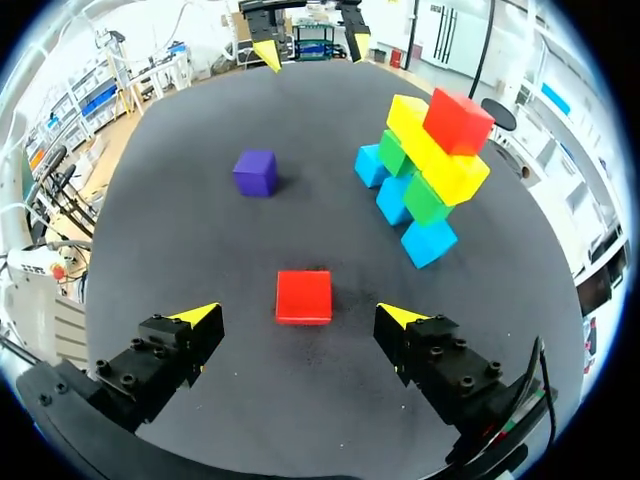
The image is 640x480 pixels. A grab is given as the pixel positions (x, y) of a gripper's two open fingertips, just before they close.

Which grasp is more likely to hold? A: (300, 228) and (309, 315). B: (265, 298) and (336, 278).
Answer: B

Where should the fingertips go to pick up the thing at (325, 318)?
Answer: [[264, 303], [344, 303]]

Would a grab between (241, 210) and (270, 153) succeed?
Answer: Yes

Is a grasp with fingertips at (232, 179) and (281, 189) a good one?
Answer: Yes

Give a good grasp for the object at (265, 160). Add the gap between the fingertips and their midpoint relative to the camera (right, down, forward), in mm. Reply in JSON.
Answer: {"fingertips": [[230, 211], [284, 155]], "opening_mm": 84, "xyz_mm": [-43, -49, 189]}

